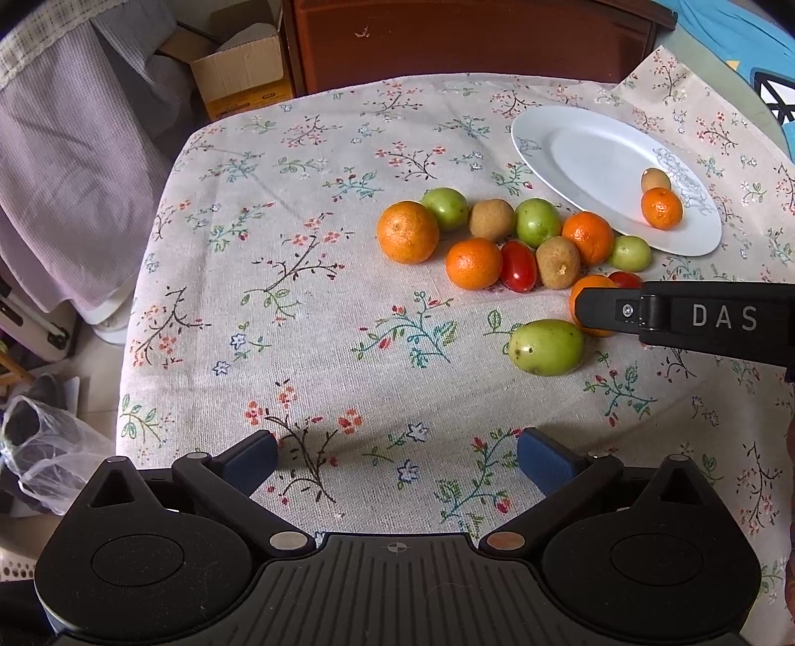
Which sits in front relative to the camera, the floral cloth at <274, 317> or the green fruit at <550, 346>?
The green fruit, by the look of it.

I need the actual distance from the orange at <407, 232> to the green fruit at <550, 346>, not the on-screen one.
I'd say 0.092 m.

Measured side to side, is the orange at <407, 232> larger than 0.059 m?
No

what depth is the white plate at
It's 0.265 m away.

